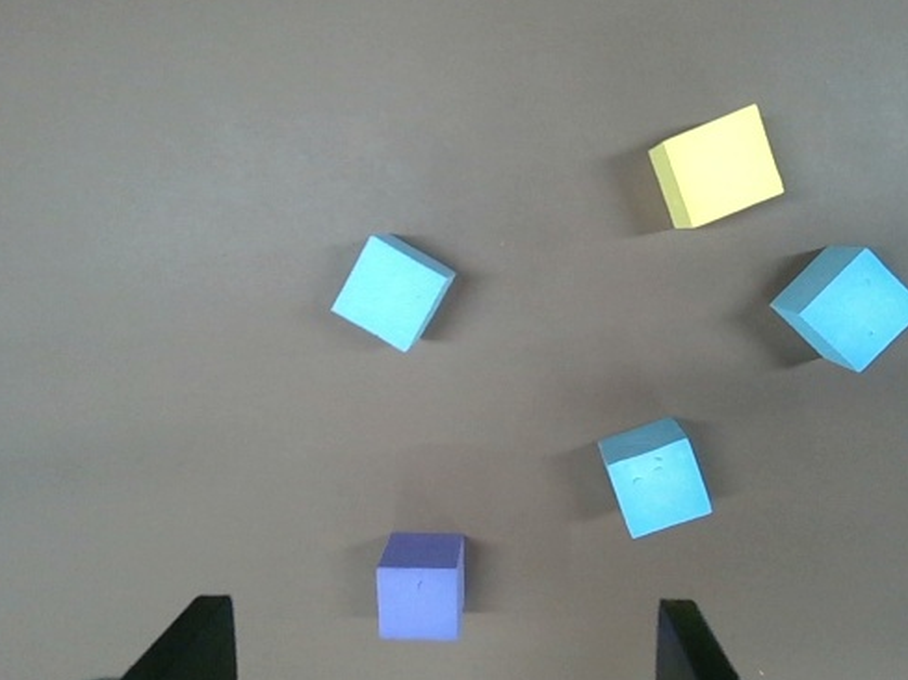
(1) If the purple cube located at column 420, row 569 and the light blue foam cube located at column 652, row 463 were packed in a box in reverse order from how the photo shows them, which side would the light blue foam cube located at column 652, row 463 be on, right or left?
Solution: left
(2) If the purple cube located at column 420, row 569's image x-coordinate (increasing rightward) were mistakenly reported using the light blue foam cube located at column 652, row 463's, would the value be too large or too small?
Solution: too large
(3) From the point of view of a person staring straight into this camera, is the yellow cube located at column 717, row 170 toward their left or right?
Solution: left
